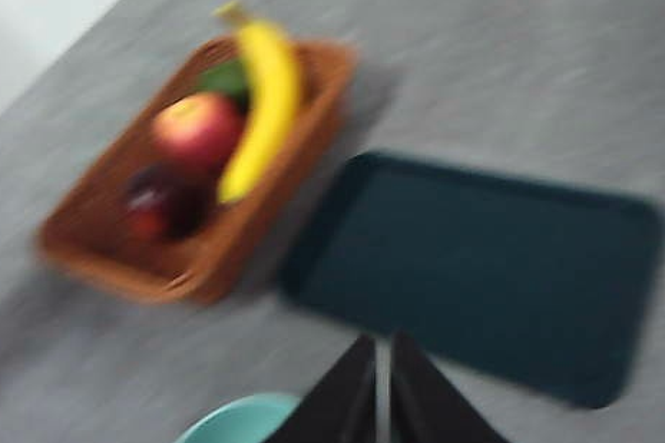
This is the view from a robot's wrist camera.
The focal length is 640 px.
From the end effector fingertips to the teal bowl at (232,430) it is 314mm.
